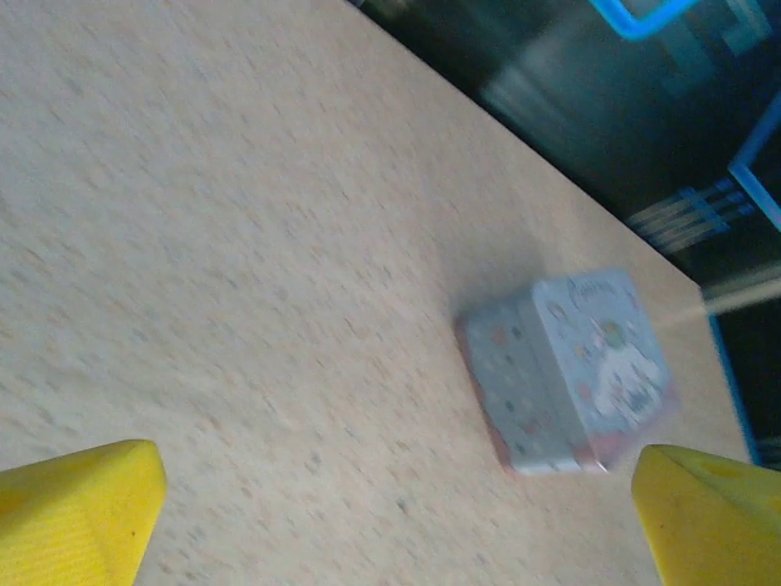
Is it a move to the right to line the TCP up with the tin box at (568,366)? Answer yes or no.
Yes
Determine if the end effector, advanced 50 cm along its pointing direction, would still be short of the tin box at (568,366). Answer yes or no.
No
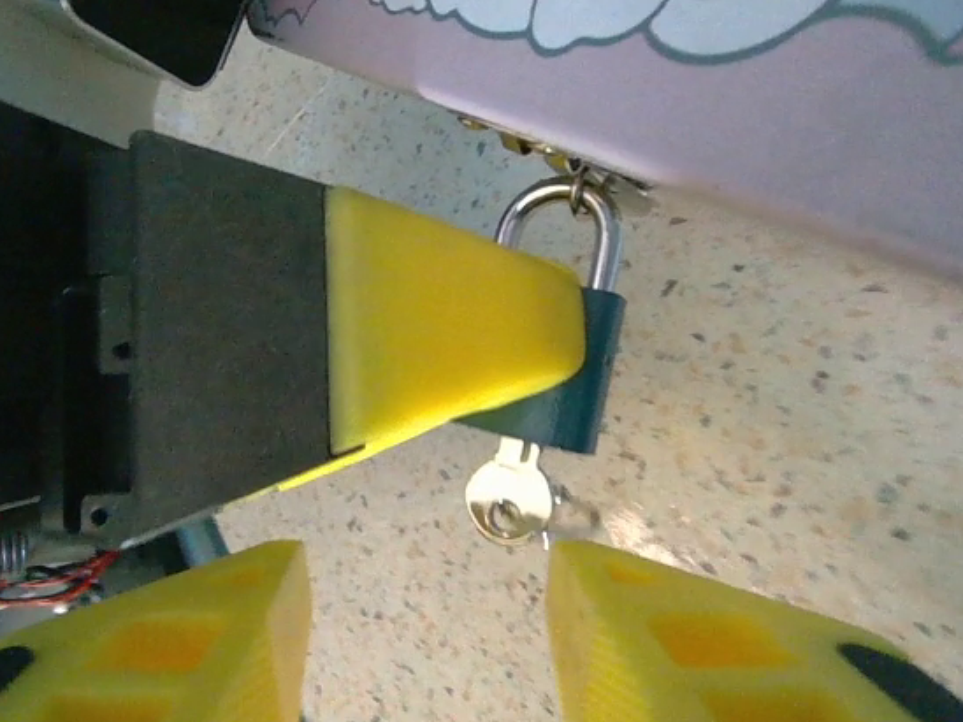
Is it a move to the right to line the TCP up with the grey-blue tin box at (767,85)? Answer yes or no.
Yes
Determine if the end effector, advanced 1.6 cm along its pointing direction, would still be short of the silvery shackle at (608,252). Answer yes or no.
Yes
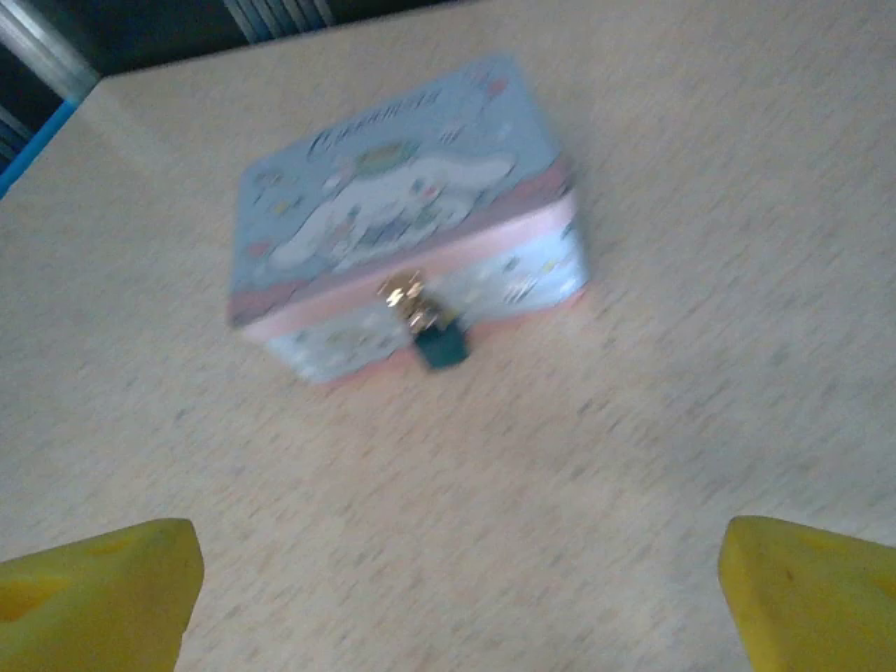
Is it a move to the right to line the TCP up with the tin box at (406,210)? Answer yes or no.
No
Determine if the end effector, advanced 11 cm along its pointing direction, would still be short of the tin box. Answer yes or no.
Yes
